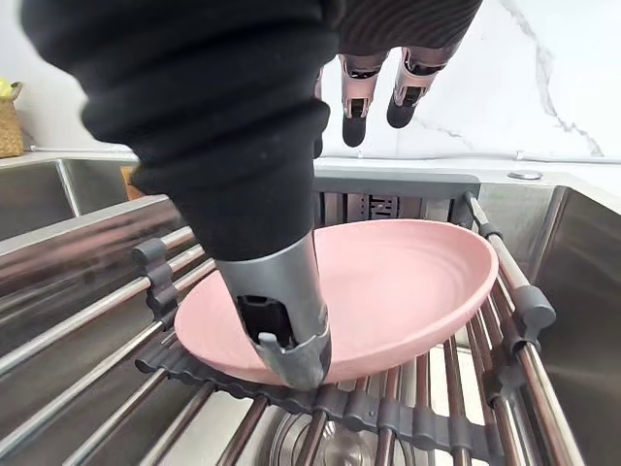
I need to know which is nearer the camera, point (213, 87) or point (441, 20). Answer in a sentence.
Measured from the camera, the closer of point (213, 87) and point (441, 20) is point (213, 87).
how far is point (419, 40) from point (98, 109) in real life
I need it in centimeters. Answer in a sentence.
Point (98, 109) and point (419, 40) are 7.9 centimetres apart.
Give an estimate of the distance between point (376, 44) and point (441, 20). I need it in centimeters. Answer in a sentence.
The segment joining point (376, 44) and point (441, 20) has a length of 1.6 centimetres.
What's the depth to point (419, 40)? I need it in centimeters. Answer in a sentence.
The distance from the camera to point (419, 40) is 7.6 centimetres.
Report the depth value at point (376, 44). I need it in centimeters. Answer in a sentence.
Point (376, 44) is at a depth of 7.7 centimetres.
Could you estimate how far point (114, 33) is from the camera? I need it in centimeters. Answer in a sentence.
Looking through the camera, point (114, 33) is about 2.9 centimetres away.
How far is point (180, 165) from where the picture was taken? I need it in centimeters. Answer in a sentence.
In camera coordinates, point (180, 165) has a depth of 3.6 centimetres.
